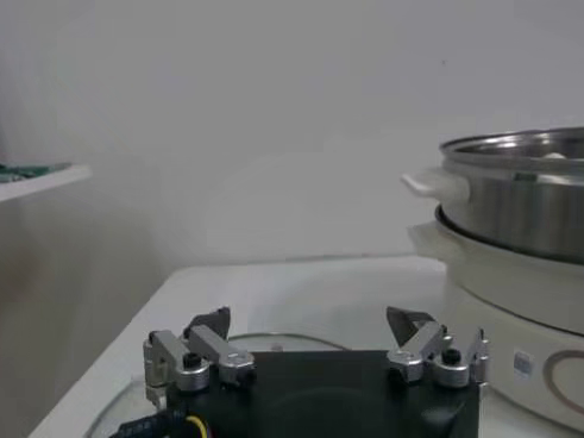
For this photo, is the spot at pixel (485, 275) or the spot at pixel (498, 62) closer to the camera? Use a full sentence. Answer: Between the spot at pixel (485, 275) and the spot at pixel (498, 62), the one that comes first in depth is the spot at pixel (485, 275).
what is distance of the spot at pixel (238, 167) to the camera
Roughly is fine. Use a full sentence. Answer: Seen from the camera, the spot at pixel (238, 167) lies at a depth of 69 cm.
Given the spot at pixel (259, 183) and the spot at pixel (140, 390), return the one farther from the camera. Use a full sentence. Answer: Comparing how far the spot at pixel (259, 183) and the spot at pixel (140, 390) are from the camera, the farther is the spot at pixel (259, 183).
distance camera the spot at pixel (360, 138)
Roughly is fine. Use a full sentence. Answer: Along the camera's viewing axis, the spot at pixel (360, 138) is 66 cm out.
How far would I have to move to get from the spot at pixel (498, 62) to the spot at pixel (140, 390) in a straight line? Roughly is fine. Use a full sentence. Answer: In the real scene, the spot at pixel (498, 62) and the spot at pixel (140, 390) are separated by 68 cm, point to point.
Quick one: depth of the spot at pixel (453, 111)? Roughly is fine. Use a full sentence. Answer: From where the picture was taken, the spot at pixel (453, 111) is about 64 cm away.
I'm wondering how far the spot at pixel (453, 111) is from the spot at pixel (485, 275). Roughly is fine. Use a full sentence. Answer: From the spot at pixel (485, 275) to the spot at pixel (453, 111) it is 39 cm.
